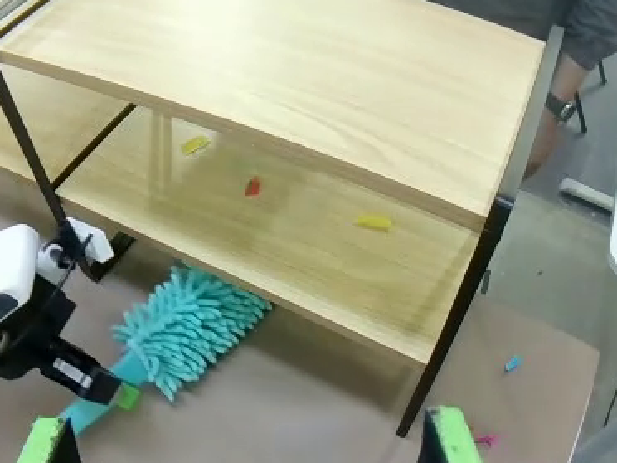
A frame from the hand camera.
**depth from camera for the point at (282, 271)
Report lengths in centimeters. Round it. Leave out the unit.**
48

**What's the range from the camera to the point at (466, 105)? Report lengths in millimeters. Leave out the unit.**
355

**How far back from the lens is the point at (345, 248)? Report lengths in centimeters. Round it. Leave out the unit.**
50

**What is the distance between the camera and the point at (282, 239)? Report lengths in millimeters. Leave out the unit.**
506

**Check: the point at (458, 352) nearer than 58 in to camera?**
yes

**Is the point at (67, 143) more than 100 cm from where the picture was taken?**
no

